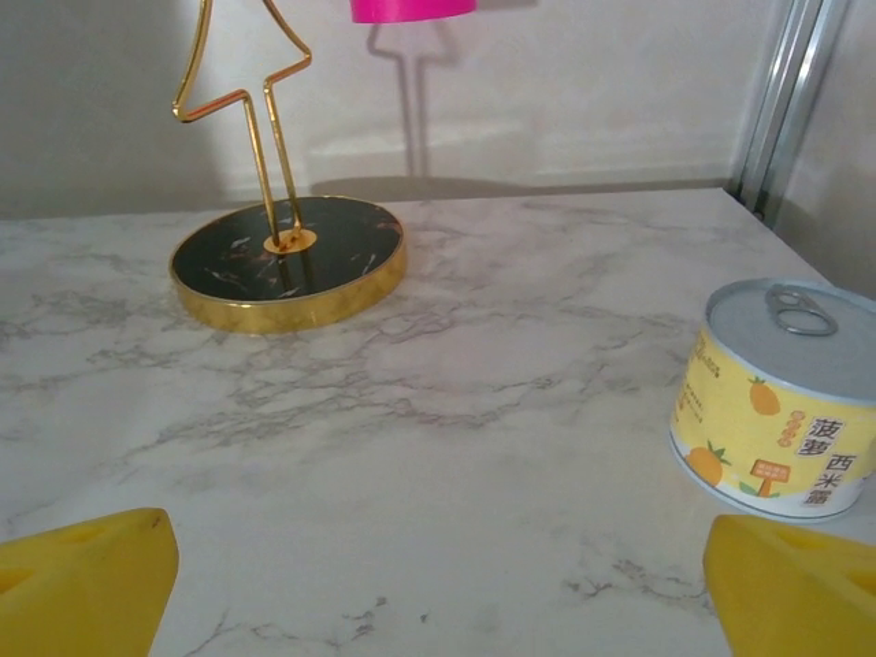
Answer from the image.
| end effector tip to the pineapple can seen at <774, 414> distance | 5.7 inches |
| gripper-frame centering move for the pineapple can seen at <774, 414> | right 4.5 inches / down 1.2 inches |
